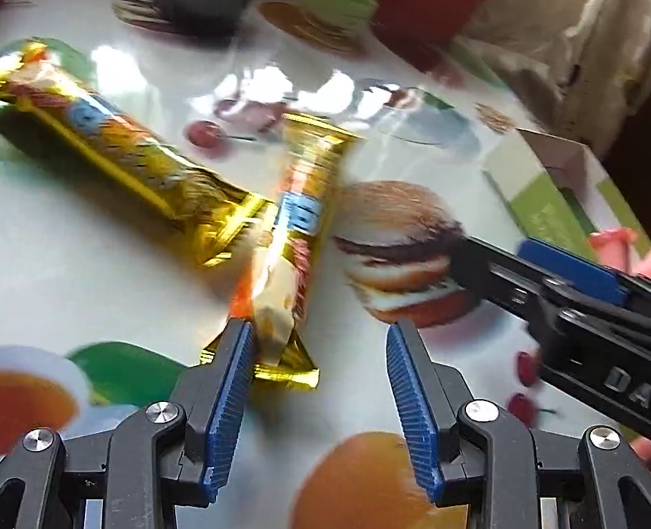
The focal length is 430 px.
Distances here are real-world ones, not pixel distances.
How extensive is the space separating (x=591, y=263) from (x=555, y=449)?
0.424 ft

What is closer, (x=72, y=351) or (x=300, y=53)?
(x=72, y=351)

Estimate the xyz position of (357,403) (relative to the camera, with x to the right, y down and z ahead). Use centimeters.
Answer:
(1.2, 5.1, 14.8)

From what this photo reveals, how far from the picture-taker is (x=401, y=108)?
28.1 cm

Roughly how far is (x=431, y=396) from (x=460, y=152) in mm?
235

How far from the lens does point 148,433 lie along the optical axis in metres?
0.07

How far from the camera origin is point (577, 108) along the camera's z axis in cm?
61.9

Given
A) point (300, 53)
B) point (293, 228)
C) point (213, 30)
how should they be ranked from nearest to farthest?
point (293, 228) → point (213, 30) → point (300, 53)

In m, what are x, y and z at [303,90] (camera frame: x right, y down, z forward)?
(-0.013, -0.103, 0.237)

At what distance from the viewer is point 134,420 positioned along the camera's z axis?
0.08m

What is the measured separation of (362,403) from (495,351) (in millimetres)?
82

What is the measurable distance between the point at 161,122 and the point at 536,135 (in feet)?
0.86

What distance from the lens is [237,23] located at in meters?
0.25

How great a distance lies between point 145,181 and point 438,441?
0.397 ft

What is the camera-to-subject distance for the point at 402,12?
14.10 inches

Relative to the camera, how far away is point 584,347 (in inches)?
3.66

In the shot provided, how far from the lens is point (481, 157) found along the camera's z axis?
296 millimetres

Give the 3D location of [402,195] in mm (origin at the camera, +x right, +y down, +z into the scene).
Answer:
(41, -37, 224)

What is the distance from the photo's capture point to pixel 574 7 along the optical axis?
23.07 inches

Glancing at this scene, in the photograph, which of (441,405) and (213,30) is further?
(213,30)

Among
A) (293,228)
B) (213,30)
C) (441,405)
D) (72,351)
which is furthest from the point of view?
(213,30)

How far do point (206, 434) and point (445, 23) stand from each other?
0.45 m

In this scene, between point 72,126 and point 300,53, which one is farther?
point 300,53
